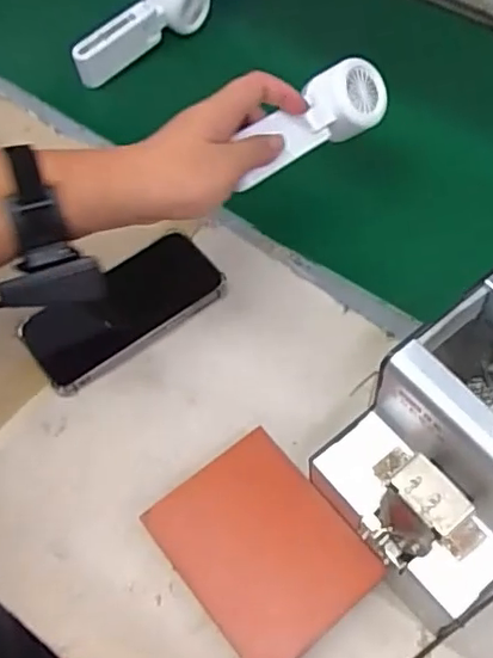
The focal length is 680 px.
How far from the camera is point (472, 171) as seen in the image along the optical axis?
0.618m

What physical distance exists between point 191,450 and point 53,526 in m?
0.110

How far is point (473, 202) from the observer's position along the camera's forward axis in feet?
2.067

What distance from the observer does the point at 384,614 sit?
44.4 cm

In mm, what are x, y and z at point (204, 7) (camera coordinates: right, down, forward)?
(-46, -361, 768)

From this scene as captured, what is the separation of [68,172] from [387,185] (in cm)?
31.1

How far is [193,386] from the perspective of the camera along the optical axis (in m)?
0.544

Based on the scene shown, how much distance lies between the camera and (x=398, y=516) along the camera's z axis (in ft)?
1.275

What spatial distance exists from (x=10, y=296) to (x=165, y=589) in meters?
0.229

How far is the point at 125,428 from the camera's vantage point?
0.530 m

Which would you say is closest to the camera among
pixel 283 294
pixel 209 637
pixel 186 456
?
pixel 209 637

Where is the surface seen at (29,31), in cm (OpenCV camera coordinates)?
(-27.4, -37.6, 87.8)

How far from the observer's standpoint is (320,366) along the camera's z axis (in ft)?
1.747

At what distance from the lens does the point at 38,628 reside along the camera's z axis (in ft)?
1.471

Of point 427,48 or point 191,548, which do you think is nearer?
point 191,548

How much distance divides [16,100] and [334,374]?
18.20 inches

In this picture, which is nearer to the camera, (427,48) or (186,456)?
(186,456)

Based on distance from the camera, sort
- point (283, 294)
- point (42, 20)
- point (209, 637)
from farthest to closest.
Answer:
1. point (42, 20)
2. point (283, 294)
3. point (209, 637)

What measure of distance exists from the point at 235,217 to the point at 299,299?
0.120 metres

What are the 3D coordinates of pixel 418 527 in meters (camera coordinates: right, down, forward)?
(0.098, 0.113, 0.378)

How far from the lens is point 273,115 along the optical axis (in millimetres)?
532

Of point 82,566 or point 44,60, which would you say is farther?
point 44,60

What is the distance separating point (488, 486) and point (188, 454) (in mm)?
225
